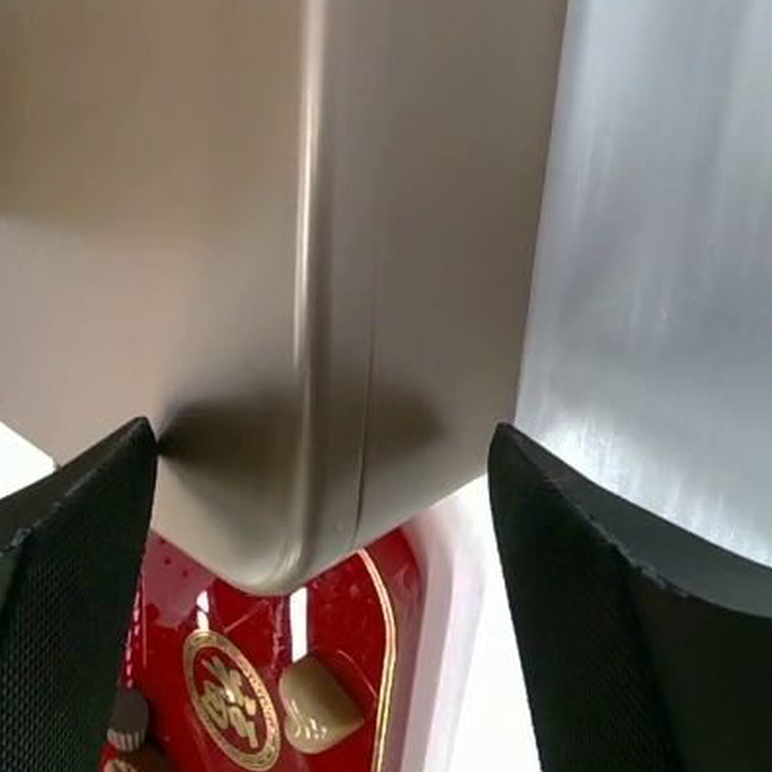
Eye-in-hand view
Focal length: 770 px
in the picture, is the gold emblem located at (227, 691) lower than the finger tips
yes

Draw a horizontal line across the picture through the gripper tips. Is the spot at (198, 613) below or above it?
below

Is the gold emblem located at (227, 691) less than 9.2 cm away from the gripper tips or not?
no

